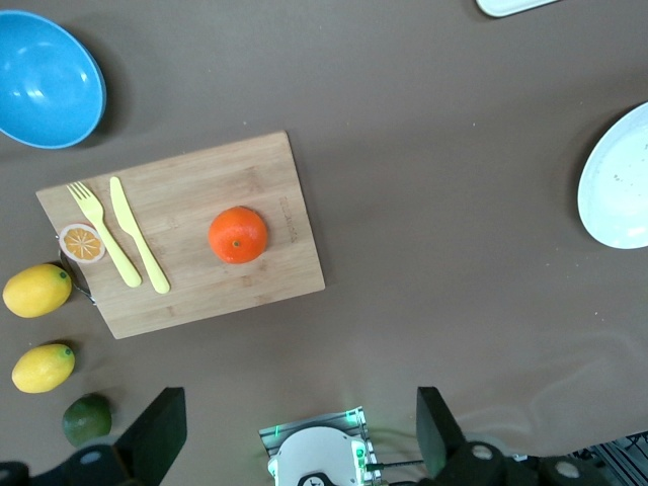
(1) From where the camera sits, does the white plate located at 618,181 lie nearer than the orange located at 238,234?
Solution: no
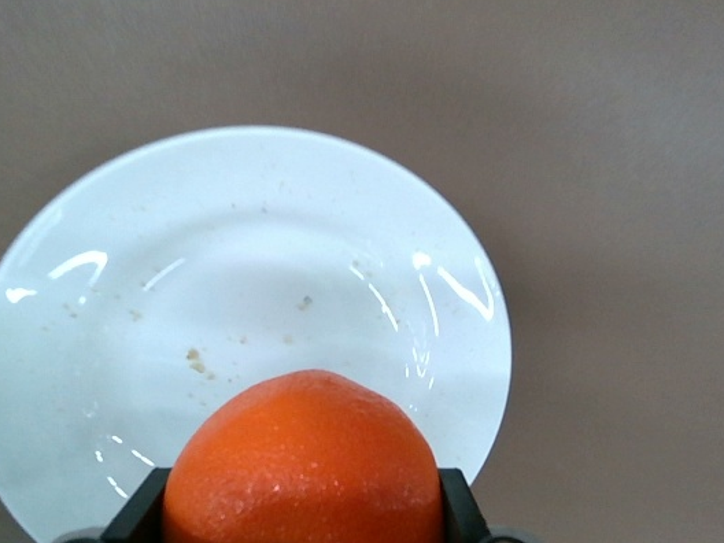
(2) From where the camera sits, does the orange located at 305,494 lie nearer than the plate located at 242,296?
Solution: yes
